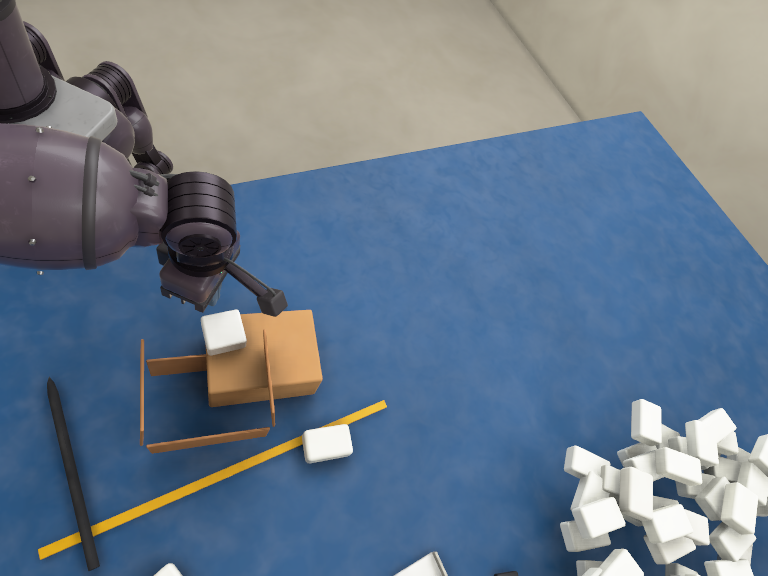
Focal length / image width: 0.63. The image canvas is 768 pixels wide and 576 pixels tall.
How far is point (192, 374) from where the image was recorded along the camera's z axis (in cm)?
70.1

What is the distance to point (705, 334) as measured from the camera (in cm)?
103.5

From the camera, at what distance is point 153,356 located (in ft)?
2.286

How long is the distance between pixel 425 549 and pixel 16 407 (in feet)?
1.854

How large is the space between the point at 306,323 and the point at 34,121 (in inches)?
31.30

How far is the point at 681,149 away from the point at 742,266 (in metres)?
1.300

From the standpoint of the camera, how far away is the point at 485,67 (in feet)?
8.589

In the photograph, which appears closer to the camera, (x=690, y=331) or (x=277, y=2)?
(x=690, y=331)

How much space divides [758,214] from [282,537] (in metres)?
2.279

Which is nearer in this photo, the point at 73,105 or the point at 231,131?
the point at 73,105

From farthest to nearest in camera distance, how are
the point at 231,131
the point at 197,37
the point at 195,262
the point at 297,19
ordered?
the point at 297,19, the point at 197,37, the point at 231,131, the point at 195,262

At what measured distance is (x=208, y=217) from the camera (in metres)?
0.466

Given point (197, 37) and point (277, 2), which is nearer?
point (197, 37)

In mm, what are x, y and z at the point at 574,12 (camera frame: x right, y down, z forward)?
(969, -1401, 2504)

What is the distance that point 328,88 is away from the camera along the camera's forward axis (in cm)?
219.6

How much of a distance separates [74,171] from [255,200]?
1.541 feet

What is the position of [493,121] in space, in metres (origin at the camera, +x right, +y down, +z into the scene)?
(0.539, -0.820, 2.423)

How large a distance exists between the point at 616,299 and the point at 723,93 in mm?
1606

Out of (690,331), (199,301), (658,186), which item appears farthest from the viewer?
(658,186)

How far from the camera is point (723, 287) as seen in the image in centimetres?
112.3

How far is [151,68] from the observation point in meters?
1.958

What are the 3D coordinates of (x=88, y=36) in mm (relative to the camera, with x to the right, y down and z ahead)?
(-1166, -992, 1942)

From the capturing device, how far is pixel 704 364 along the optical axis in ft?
3.261
